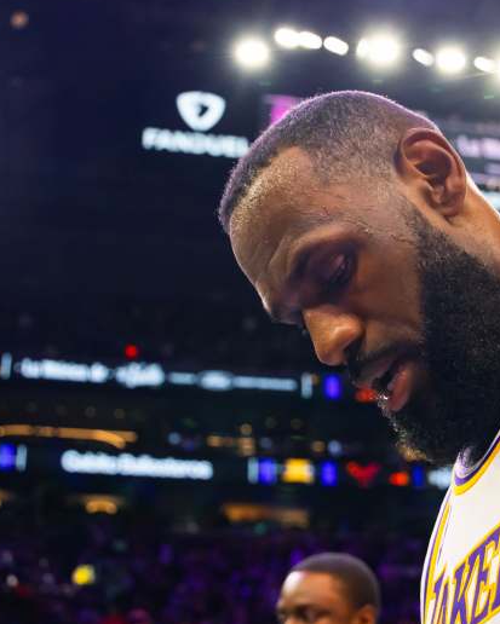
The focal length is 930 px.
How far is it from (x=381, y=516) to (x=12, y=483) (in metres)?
8.03

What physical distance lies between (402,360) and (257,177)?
1.05 ft

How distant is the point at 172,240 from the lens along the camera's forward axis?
13.3 metres

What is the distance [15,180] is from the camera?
35.4 ft

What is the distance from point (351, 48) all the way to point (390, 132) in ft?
30.8

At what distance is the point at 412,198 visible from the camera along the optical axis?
119cm

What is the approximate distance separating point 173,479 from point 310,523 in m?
3.96

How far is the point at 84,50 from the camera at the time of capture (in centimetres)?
1018

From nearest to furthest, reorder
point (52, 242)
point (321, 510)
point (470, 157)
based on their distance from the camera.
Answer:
1. point (470, 157)
2. point (52, 242)
3. point (321, 510)

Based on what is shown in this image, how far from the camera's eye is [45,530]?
1819cm

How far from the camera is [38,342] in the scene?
16.3 metres

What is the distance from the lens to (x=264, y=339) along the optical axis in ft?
57.3

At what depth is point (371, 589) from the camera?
333cm

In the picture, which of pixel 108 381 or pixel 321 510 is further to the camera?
pixel 321 510

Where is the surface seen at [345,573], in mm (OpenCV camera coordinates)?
(342, 936, 3327)

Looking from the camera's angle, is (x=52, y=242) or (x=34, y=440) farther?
(x=34, y=440)

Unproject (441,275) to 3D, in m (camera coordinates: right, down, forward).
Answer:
(0.24, -0.05, 1.14)

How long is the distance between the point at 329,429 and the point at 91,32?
9868 mm

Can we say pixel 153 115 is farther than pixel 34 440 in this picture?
No

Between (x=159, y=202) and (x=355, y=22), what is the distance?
3004 mm

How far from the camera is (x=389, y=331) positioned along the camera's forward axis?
3.73ft

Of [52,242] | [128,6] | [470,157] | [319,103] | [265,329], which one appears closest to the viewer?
[319,103]

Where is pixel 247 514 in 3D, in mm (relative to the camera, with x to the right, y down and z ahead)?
(-52, 4821, 22254)
